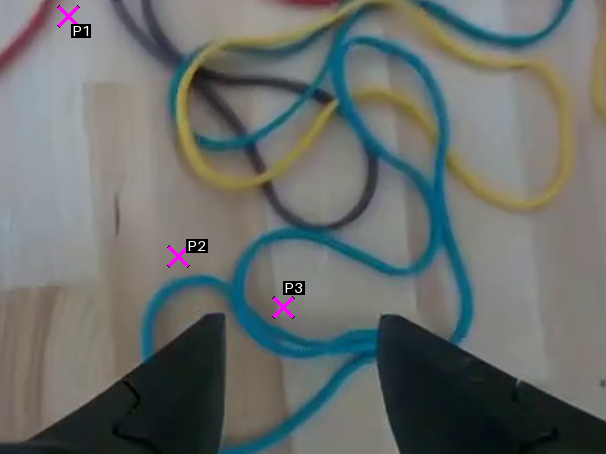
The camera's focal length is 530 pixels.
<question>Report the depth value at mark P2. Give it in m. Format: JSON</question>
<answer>{"estimate_m": 0.13}</answer>
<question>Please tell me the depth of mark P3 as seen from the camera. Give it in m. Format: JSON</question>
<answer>{"estimate_m": 0.14}</answer>
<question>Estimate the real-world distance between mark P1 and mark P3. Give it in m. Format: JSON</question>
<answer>{"estimate_m": 0.09}</answer>
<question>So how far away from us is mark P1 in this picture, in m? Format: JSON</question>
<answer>{"estimate_m": 0.12}</answer>
